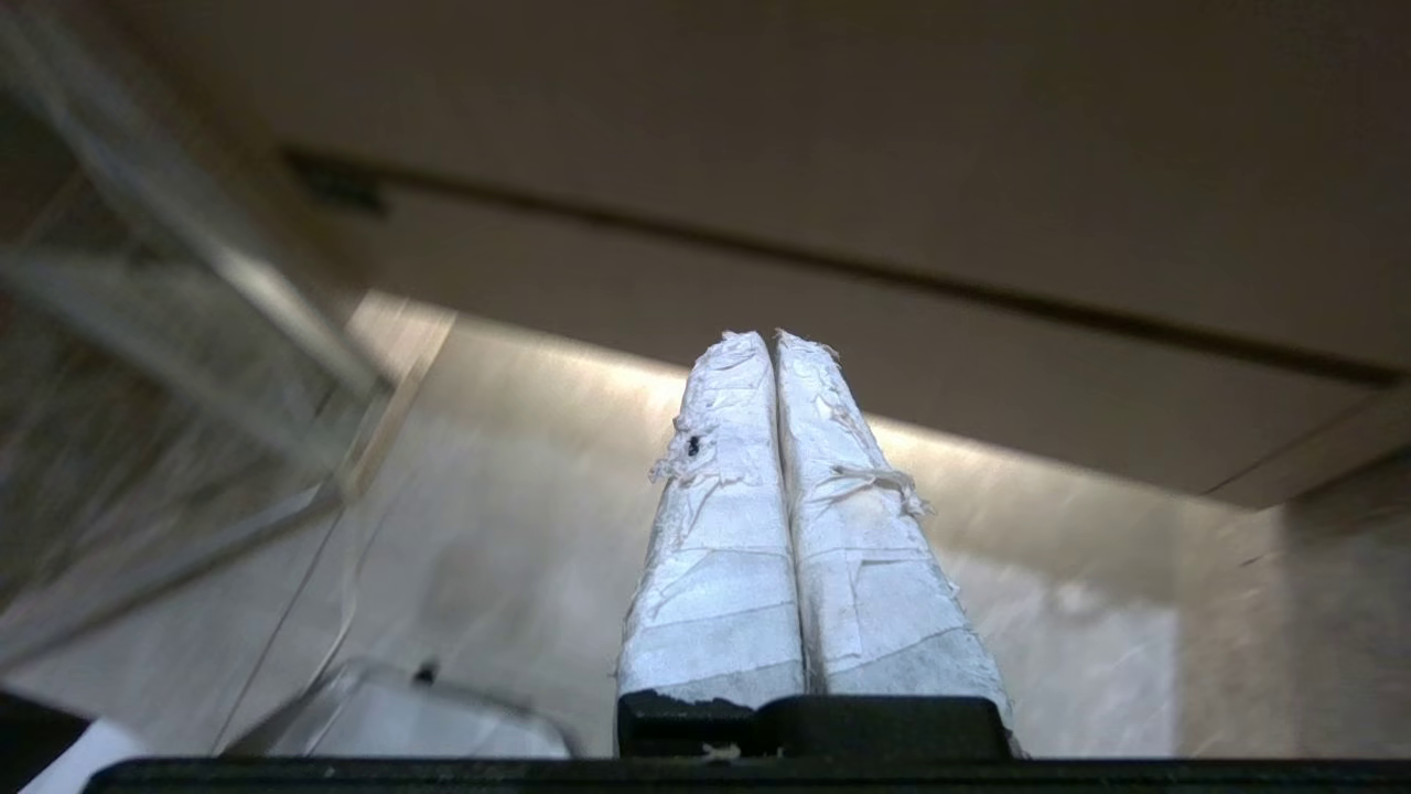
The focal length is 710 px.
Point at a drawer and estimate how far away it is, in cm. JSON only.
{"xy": [882, 364], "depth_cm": 72.3}
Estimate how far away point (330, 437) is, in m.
1.03
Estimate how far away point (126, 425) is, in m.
1.14
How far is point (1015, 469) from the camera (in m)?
1.00
